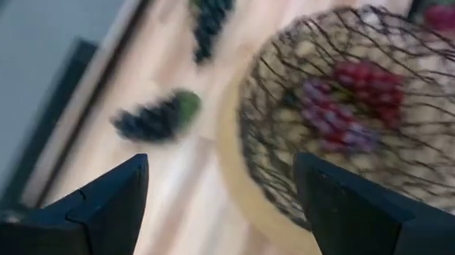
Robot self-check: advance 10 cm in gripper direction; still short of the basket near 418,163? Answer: yep
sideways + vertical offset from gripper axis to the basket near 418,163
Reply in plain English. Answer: The in-plane displacement from the gripper axis to the basket near 418,163 amounts to 314 mm to the right and 148 mm down.
